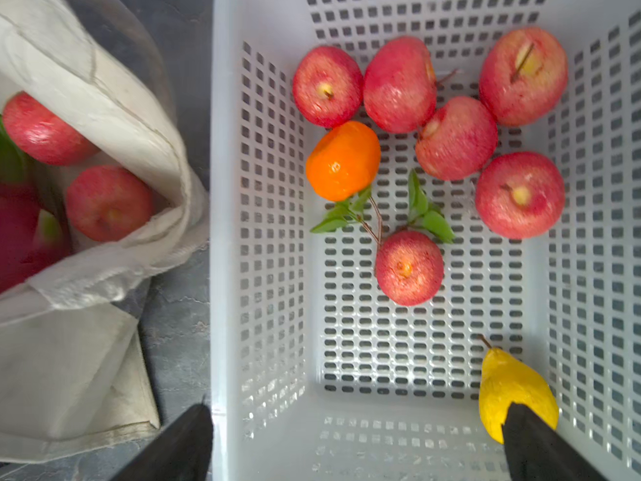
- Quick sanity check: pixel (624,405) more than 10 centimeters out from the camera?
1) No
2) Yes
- 2)
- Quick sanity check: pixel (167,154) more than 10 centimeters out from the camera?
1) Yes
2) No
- 1)
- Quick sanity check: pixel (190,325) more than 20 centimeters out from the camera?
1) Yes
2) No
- 1)
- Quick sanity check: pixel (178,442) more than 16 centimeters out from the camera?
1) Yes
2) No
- 2)
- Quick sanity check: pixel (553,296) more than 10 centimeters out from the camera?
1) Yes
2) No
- 1)
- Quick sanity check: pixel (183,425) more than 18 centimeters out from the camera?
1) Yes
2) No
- 2)
